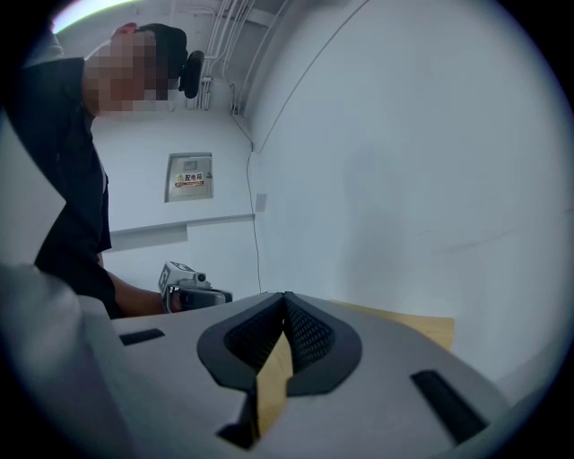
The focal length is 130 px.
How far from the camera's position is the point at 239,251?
1242 millimetres

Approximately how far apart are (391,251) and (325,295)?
48.2 centimetres

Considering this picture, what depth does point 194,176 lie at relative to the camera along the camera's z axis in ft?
3.911

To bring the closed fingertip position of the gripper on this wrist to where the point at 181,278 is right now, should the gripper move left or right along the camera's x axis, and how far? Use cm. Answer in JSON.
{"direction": "left", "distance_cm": 22.1}

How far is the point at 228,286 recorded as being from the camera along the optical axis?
1134 mm

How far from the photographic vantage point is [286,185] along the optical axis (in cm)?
98.7

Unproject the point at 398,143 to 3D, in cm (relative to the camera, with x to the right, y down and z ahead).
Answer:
(38.3, -28.9, 34.6)

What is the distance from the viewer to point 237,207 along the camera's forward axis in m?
1.290

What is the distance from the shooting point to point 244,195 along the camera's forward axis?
1.350 meters

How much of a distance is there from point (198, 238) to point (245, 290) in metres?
0.651

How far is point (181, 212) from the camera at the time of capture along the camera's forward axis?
3.424 feet

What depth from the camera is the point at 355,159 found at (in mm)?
508

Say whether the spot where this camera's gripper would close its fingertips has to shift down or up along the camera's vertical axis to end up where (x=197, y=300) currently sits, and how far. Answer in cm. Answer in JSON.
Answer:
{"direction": "down", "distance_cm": 7.2}

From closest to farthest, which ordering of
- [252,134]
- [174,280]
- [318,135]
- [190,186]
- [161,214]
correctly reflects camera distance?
[174,280] → [318,135] → [161,214] → [190,186] → [252,134]

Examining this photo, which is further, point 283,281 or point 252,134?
point 252,134

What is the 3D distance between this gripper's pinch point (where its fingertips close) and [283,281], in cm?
116.0

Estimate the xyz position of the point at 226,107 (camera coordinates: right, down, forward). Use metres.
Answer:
(-0.894, -1.756, 1.487)

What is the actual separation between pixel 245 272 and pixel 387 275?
114.3cm

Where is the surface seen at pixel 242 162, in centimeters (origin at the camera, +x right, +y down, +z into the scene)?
(-51.8, -74.3, 142.7)

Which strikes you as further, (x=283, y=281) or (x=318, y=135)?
(x=283, y=281)

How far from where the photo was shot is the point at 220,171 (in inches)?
50.90

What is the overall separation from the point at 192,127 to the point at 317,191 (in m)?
1.736

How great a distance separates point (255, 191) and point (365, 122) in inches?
44.47

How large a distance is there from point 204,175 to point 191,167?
18.4 centimetres

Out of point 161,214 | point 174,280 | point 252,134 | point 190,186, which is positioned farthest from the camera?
point 252,134

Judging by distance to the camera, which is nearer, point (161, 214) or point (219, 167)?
point (161, 214)

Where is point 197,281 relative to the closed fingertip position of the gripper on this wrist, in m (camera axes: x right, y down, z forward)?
(-0.196, 0.068, 0.155)
